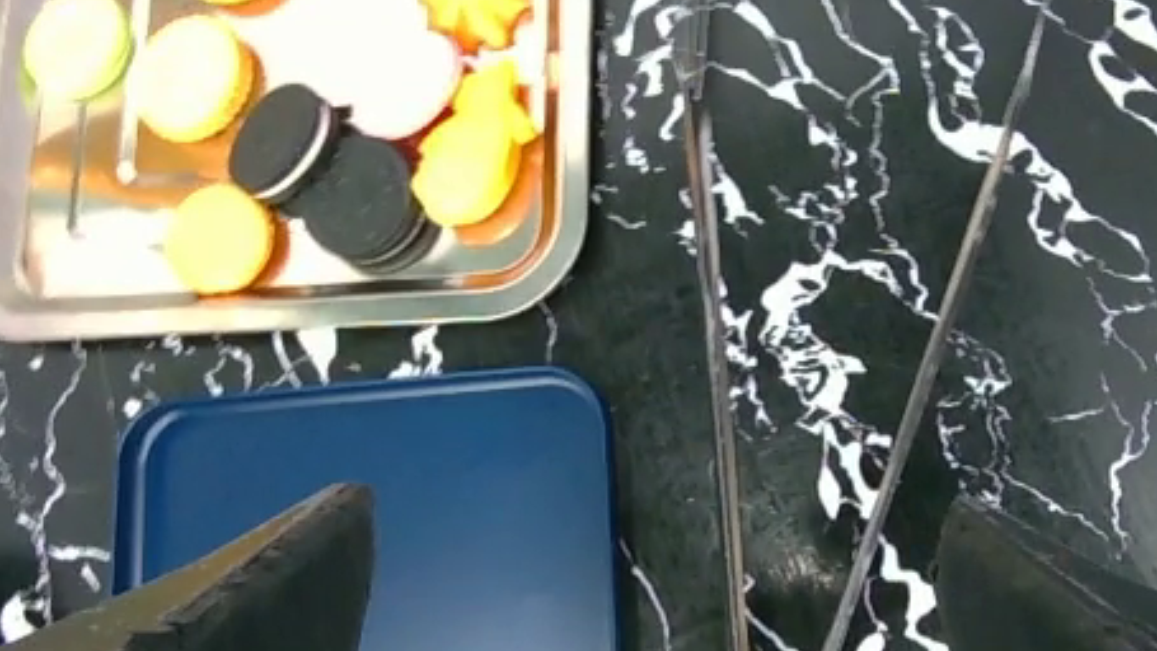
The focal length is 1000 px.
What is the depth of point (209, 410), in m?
0.37
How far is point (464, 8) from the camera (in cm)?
36.2
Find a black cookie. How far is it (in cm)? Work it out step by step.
Pixel: (286, 133)
Endpoints: (238, 185), (322, 100)
Size in the image = sqrt((322 - 238)^2 + (185 - 100)^2) = 120 px
Physical size: about 4.5 cm
Distance = focal length * physical size / size in the image = 1000 * 4.5 / 120 = 37.5 cm
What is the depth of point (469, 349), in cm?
35.4
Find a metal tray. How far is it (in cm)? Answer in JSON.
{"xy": [72, 191], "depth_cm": 39.7}
